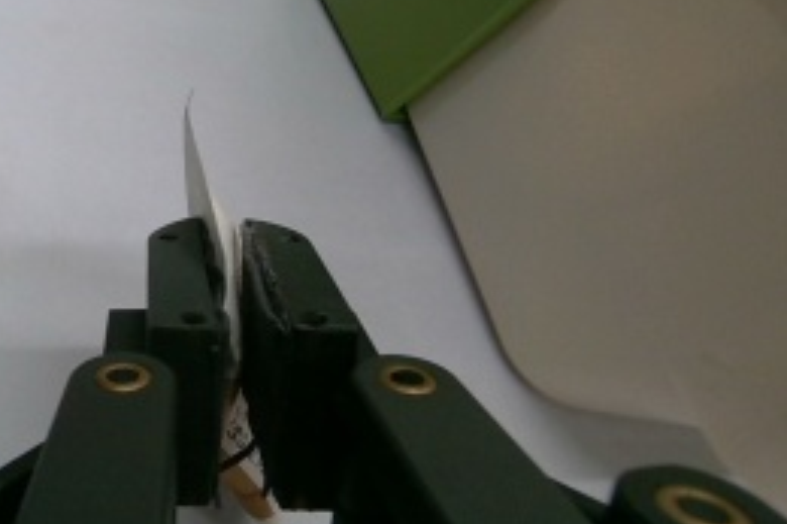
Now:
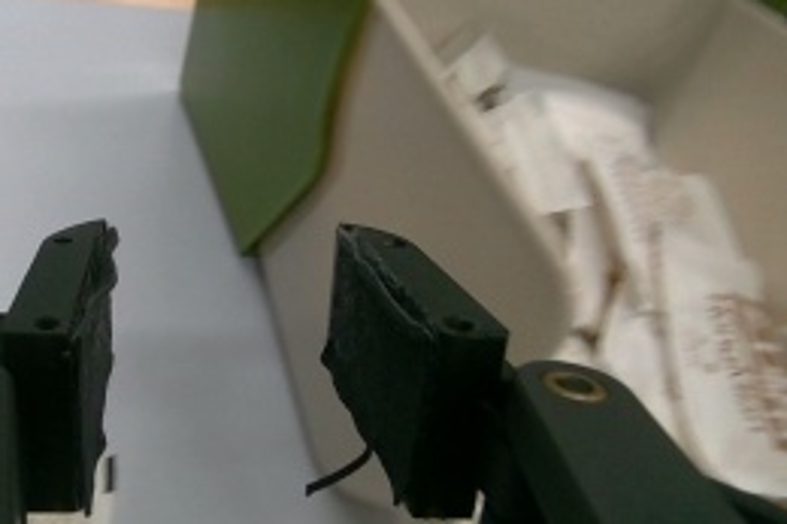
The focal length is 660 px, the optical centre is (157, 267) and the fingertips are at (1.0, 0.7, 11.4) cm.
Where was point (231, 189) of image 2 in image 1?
[363, 57]
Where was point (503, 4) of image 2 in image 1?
out of view
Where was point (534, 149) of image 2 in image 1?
out of view
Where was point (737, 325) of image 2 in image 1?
out of view
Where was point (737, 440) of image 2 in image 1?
out of view
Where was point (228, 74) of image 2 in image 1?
out of view
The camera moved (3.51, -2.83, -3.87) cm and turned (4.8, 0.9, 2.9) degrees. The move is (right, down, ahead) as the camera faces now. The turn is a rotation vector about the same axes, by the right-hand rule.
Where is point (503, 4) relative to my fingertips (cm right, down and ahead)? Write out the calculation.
In image 1: out of view, so can't triangulate
Depth by eye ~ 20.1 cm
Right of the camera ~ 10.7 cm
Down from the camera ~ -8.1 cm
From the fingertips = (right, down, depth) - fingertips = (10.7, -8.1, 20.1) - (1.0, 0.7, 11.4) = (9.7, -8.8, 8.7) cm
Between the fingers? no
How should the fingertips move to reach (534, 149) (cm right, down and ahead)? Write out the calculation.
In image 1: out of view, so can't triangulate
Depth by eye ~ 18.6 cm
Right of the camera = (x - centre x) * depth / focal length = (534 - 157) * 18.6 / 660 = 10.6 cm
Down from the camera = (y - centre y) * depth / focal length = (149 - 267) * 18.6 / 660 = -3.3 cm
From the fingertips = (right, down, depth) - fingertips = (10.6, -3.3, 18.6) - (1.0, 0.7, 11.4) = (9.6, -4.0, 7.2) cm
Between the fingers? no
